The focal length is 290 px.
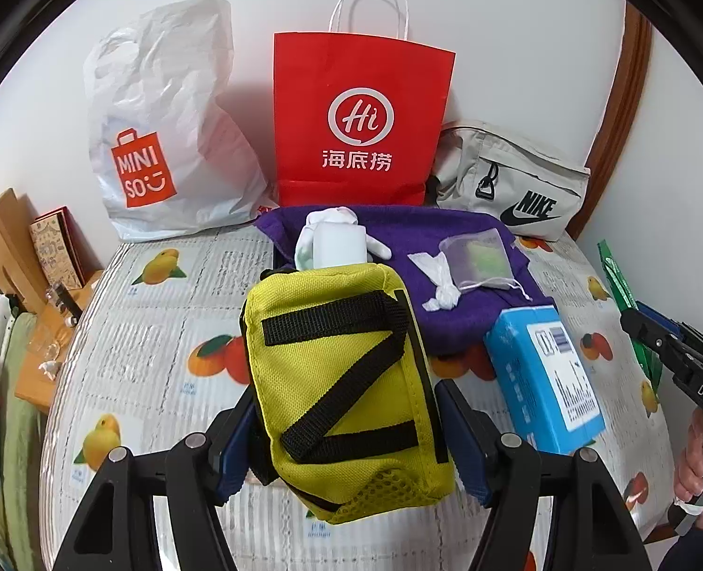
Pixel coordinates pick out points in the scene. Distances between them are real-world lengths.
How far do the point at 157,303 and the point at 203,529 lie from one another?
12.70 inches

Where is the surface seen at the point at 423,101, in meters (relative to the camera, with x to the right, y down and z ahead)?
(0.094, -0.245, 0.318)

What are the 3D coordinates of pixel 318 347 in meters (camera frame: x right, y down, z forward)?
(-0.012, 0.023, 0.105)

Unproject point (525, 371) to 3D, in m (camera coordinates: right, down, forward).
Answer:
(0.161, 0.076, 0.222)

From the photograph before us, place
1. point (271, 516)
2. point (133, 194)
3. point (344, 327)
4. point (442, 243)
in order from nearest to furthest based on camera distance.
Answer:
point (344, 327), point (271, 516), point (133, 194), point (442, 243)

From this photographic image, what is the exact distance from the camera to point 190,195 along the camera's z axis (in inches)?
11.99

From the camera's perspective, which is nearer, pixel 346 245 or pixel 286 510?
pixel 286 510

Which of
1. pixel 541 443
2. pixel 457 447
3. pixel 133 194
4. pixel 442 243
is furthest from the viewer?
pixel 442 243

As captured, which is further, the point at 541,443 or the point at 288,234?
the point at 288,234

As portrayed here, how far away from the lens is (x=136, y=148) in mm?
233

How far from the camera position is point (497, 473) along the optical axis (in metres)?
0.060

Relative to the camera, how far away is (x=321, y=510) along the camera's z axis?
0.265 ft

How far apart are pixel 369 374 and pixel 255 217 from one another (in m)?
0.356

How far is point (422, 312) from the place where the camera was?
0.313 metres

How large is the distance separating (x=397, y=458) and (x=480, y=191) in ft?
1.416

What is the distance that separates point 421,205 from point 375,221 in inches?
3.77

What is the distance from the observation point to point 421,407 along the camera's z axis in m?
0.099

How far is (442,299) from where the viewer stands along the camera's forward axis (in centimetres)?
31.2

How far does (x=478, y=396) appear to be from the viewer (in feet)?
0.842

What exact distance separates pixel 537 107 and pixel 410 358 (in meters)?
0.626

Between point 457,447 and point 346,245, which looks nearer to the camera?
point 457,447

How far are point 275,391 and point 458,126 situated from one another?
0.449m

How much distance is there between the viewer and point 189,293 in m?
0.304
